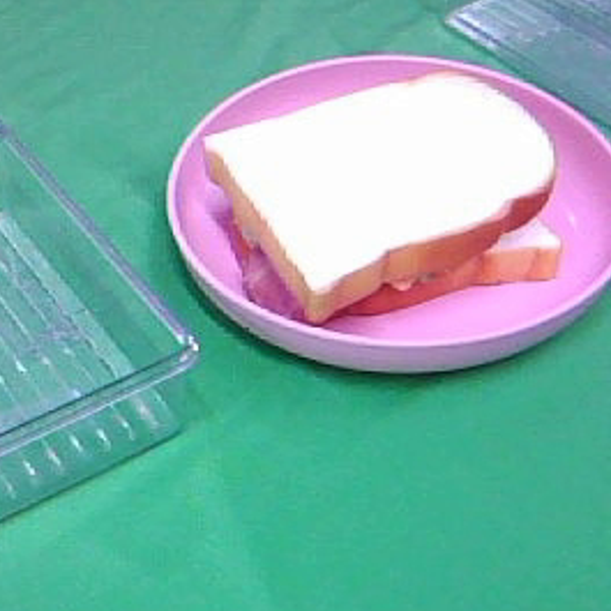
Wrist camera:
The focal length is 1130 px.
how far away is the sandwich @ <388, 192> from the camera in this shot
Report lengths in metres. 0.491 m
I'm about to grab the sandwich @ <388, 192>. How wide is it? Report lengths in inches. 5.6 in
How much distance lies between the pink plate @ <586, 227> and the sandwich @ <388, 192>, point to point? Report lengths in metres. 0.102 m
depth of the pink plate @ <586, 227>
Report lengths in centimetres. 52.5 cm
